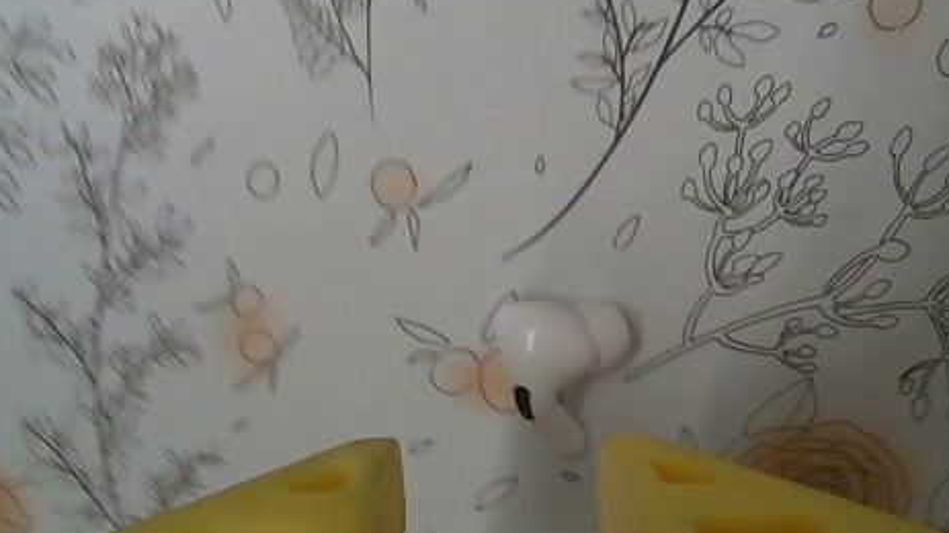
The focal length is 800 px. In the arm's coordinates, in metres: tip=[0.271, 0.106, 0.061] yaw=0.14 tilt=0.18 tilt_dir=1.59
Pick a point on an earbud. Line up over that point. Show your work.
Earbud: pixel (556, 345)
Spot straight below the gripper: (490, 292)
Offset right in the image ≈ 0.011 m
Offset up in the image ≈ -0.007 m
Image right, in the arm's axes = (cos(yaw), sin(yaw)) = (cos(0.14), sin(0.14)) = (0.990, 0.140)
Image up, in the arm's axes = (-sin(yaw), cos(yaw)) = (-0.140, 0.990)
Move = offset right * image right + offset up * image up = 0.011 * (0.990, 0.140) + (-0.007) * (-0.140, 0.990) = (0.012, -0.005) m
New position = tip + move = (0.271, 0.106) + (0.012, -0.005) = (0.283, 0.101) m
Distance to move = sqrt(0.012^2 + (-0.005)^2) = 0.013 m
Lined up before moving (within 0.02 m)? 0.013 < 0.02, so yes
